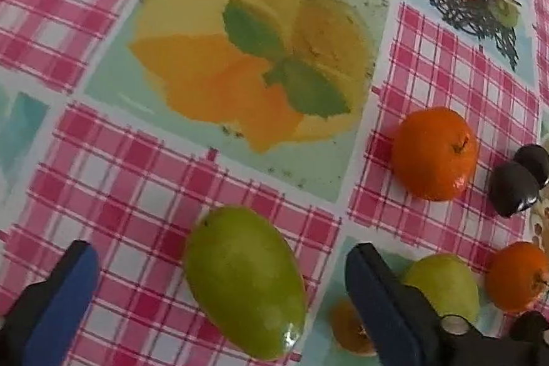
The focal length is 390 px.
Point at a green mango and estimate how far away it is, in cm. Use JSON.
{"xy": [244, 289], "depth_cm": 10.9}
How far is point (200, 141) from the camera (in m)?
0.150
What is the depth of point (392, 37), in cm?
17.6
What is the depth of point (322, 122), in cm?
15.9
